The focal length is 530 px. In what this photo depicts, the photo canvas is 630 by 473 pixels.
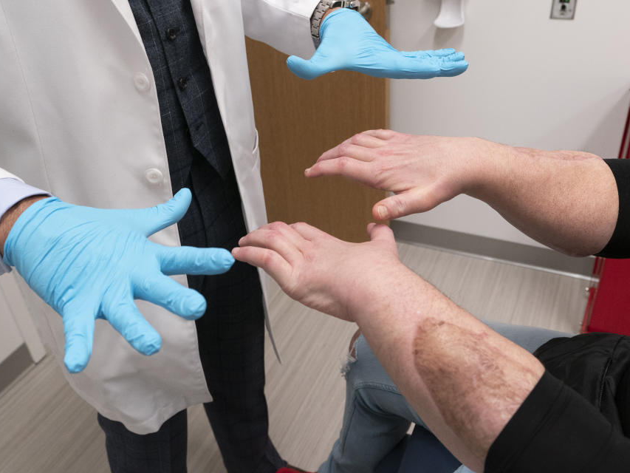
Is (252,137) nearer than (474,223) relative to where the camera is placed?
Yes

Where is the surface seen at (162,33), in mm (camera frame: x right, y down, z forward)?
(-252, -336, 887)

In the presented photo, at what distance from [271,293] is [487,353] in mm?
1486

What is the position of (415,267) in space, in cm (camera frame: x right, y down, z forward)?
(41, 13, 217)

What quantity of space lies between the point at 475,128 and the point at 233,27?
4.06ft

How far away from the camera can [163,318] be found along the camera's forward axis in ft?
3.32

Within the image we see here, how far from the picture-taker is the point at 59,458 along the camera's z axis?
1509 mm

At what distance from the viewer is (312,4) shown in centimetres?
106

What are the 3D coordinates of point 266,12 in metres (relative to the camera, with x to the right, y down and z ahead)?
(-0.10, -0.45, 1.08)

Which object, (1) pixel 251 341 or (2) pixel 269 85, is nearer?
(1) pixel 251 341

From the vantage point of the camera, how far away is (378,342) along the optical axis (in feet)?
2.26

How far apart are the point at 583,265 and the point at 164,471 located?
1662 mm

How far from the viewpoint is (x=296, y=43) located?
111 cm

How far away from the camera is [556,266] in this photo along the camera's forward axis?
209cm

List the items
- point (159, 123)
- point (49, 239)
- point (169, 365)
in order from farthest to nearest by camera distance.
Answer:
1. point (169, 365)
2. point (159, 123)
3. point (49, 239)

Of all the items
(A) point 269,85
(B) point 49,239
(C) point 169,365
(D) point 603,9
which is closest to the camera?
(B) point 49,239

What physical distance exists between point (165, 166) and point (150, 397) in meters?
0.47

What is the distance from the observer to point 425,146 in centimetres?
92

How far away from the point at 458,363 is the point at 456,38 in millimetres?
1504

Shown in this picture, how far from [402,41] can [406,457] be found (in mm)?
1491

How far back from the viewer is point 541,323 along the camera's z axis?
6.09 ft

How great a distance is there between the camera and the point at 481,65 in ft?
6.05

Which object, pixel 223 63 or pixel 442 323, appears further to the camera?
pixel 223 63
